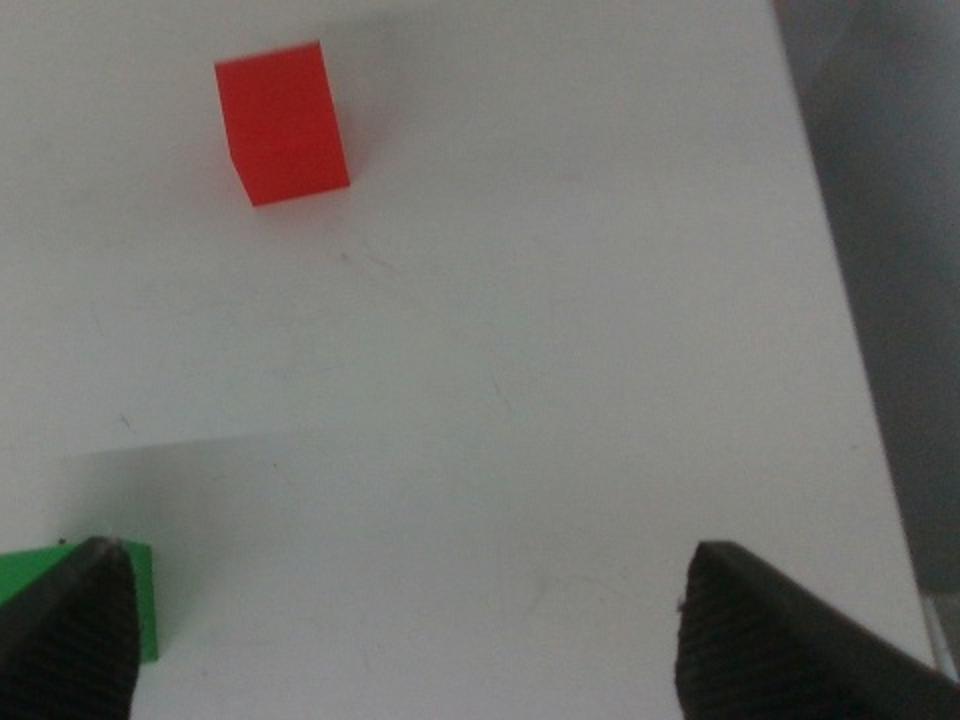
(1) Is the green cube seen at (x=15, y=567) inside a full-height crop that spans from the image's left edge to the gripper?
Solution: Yes.
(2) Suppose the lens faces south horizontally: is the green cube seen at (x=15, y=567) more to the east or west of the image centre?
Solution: East.
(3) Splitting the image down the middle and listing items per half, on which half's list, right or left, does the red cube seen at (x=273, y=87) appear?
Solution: Left.
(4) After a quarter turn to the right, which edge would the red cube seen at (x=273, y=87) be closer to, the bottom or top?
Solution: Top.
